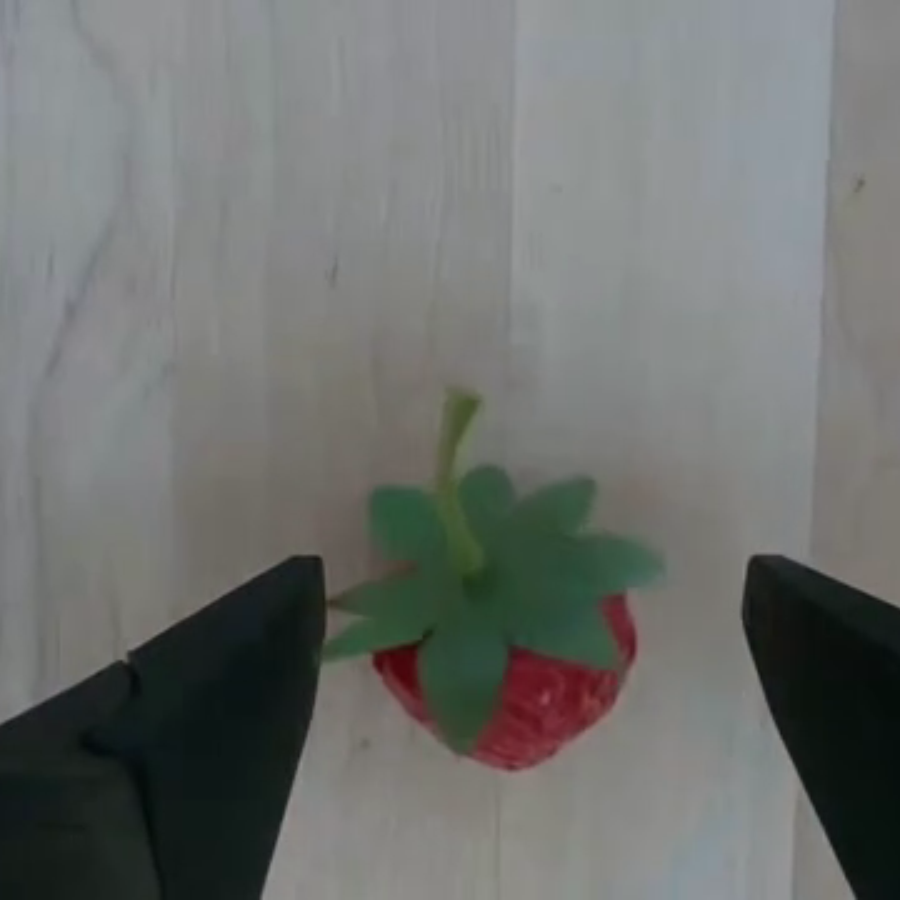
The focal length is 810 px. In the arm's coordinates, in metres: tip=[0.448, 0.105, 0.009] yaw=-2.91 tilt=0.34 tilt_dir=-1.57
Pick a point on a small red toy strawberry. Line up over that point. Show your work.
Small red toy strawberry: pixel (493, 628)
Spot straight below the gripper: (543, 598)
Gap right in the picture ~ -0.009 m
Gap up in the picture ~ 0.000 m
Picture right, in the arm's axes = (cos(yaw), sin(yaw)) = (cos(-2.91), sin(-2.91)) = (-0.973, -0.230)
Picture up, in the arm's axes = (-sin(yaw), cos(yaw)) = (0.230, -0.973)
Move = gap right * picture right + gap up * picture up = -0.009 * (-0.973, -0.230) + 0.000 * (0.230, -0.973) = (0.009, 0.002) m
Target = tip + move = (0.448, 0.105) + (0.009, 0.002) = (0.457, 0.107) m
Length of the move = sqrt(0.009**2 + 0.002**2) = 0.009 m
Lined up already (within 0.02 m)? 0.009 < 0.02, so yes
